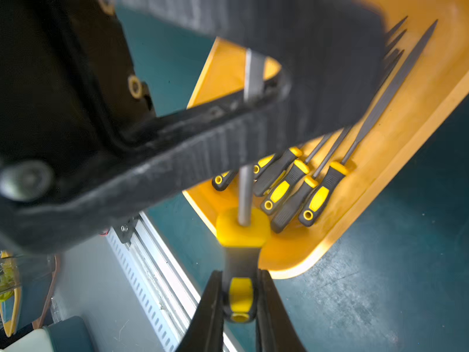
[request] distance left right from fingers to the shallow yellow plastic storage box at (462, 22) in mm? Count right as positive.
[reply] +162
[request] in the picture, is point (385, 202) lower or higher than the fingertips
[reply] higher
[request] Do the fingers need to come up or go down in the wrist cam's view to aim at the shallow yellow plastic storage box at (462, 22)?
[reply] up
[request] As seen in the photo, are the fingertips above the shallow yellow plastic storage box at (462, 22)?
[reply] no
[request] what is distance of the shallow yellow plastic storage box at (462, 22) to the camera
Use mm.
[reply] 137
